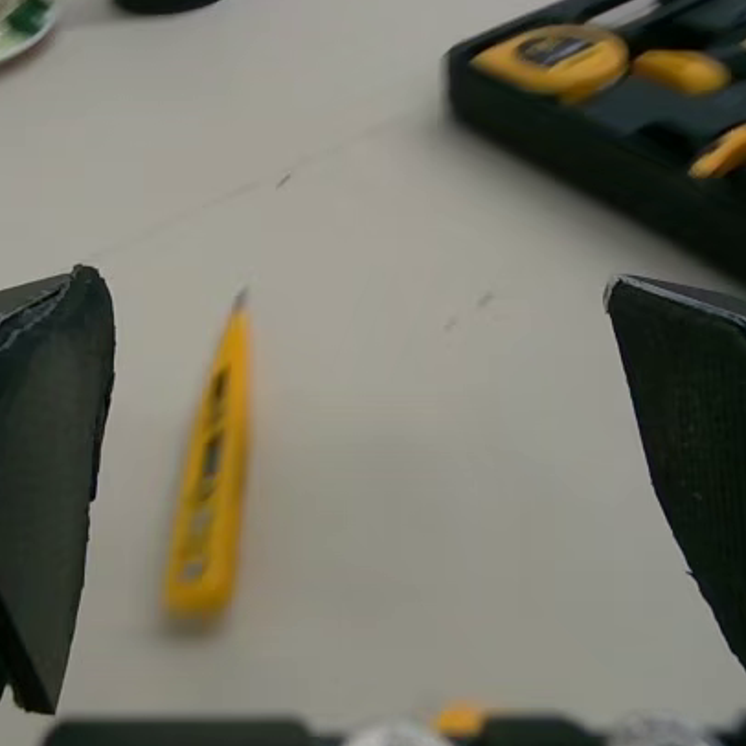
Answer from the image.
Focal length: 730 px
Tell me the width of the tester pen at pixel 208,465 in the real world. Answer: 2.0 cm.
